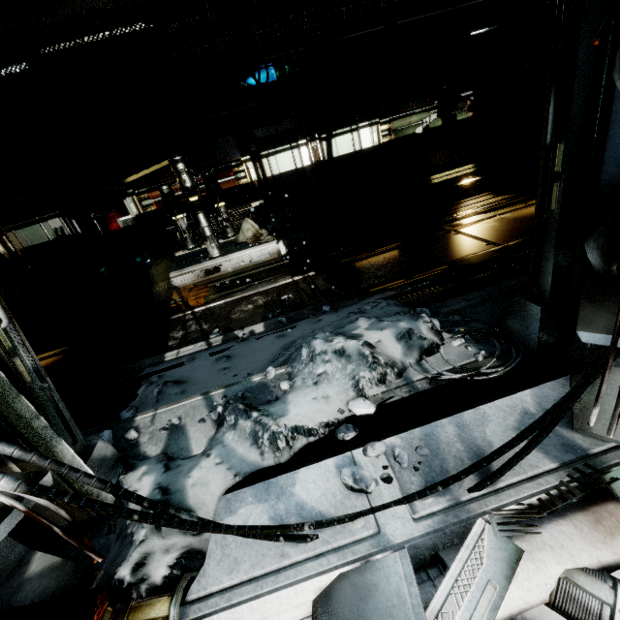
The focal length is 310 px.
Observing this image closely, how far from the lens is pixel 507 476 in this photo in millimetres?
1735

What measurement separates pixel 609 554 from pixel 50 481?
2523mm

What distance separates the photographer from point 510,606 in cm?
134

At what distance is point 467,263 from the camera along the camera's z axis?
504cm

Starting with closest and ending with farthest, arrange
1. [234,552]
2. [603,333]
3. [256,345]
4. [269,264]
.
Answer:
[603,333], [234,552], [256,345], [269,264]

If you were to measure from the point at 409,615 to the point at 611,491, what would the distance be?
1121mm

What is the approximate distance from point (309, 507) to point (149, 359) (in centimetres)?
397

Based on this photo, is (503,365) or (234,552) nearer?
(234,552)

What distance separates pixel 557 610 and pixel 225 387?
2651 millimetres

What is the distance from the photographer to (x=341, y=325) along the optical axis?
152 inches

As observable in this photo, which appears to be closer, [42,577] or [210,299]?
[42,577]

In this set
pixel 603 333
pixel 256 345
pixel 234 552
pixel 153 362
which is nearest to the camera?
pixel 603 333

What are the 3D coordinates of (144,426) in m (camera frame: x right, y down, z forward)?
(-1.54, 1.09, 2.89)

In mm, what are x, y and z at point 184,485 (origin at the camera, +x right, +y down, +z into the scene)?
(-854, 1198, 2111)

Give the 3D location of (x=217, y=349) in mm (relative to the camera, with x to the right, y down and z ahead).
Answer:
(-1404, 595, 4703)

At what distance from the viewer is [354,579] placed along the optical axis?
1.50 meters

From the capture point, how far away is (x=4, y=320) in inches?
67.9

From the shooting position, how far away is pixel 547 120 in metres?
1.89

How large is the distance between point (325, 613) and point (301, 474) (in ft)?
2.31

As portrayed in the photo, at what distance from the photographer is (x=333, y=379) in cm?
263

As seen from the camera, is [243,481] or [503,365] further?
[503,365]

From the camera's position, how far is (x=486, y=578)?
135cm

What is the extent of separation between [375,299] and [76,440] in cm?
385
